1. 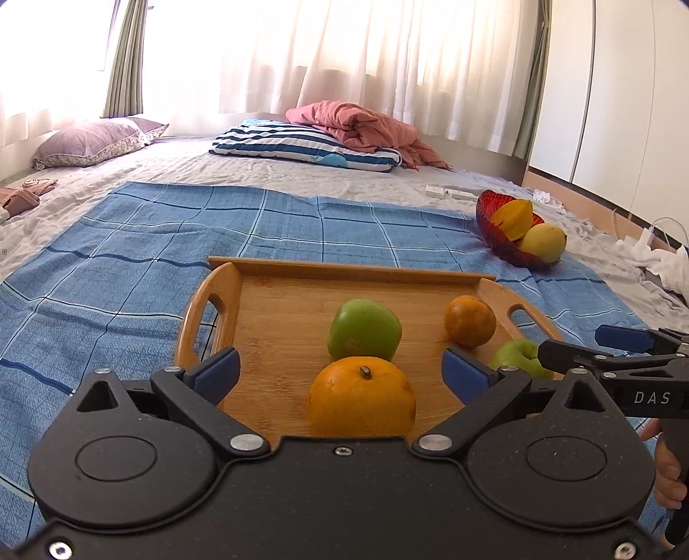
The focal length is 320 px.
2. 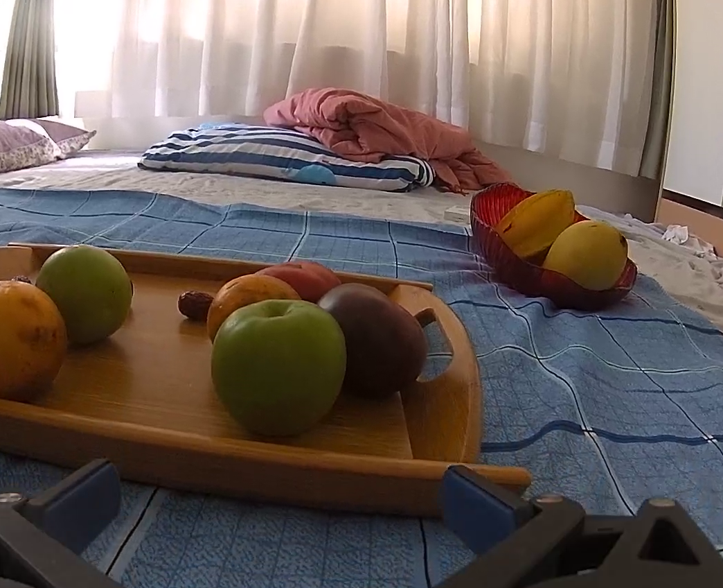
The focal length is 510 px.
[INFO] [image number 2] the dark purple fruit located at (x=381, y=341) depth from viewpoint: 24.5 centimeters
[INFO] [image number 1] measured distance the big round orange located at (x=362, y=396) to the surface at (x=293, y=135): 108.0 centimeters
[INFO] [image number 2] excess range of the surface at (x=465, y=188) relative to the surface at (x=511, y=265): 96.0 centimeters
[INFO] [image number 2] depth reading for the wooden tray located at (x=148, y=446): 17.6 centimeters
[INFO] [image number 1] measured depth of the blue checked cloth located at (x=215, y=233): 41.5 centimeters
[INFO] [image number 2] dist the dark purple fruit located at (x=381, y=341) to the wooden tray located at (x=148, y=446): 11.8 centimeters
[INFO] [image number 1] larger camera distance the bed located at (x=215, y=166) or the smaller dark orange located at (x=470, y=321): the bed
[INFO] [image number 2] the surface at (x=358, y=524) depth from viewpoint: 18.3 centimeters
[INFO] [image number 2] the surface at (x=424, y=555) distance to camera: 17.1 centimeters
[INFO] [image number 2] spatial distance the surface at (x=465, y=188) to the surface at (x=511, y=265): 101.1 centimeters
